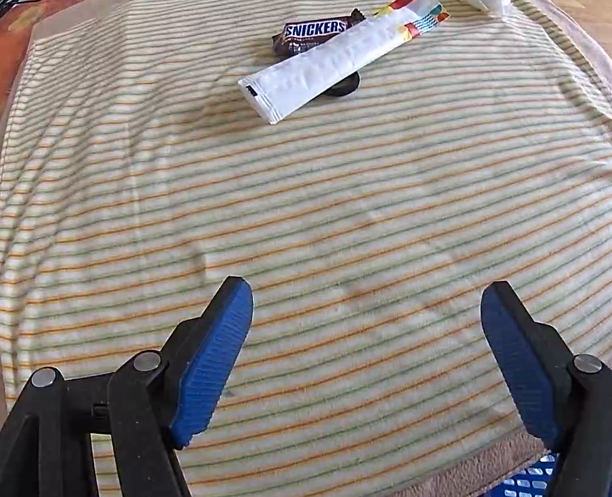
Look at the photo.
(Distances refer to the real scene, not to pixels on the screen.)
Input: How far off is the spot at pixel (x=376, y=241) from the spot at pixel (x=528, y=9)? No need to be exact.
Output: 37 cm
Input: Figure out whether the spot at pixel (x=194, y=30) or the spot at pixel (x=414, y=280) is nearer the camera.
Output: the spot at pixel (x=414, y=280)
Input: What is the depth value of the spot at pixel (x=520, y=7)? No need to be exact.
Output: 33 cm
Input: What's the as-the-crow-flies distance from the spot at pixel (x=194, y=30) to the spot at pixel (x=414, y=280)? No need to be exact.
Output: 27 cm
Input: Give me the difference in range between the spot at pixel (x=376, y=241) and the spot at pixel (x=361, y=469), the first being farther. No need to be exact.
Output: 5 cm
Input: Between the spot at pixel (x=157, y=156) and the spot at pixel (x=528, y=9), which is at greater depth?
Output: the spot at pixel (x=528, y=9)
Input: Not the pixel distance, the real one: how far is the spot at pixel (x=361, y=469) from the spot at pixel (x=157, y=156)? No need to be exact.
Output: 21 cm
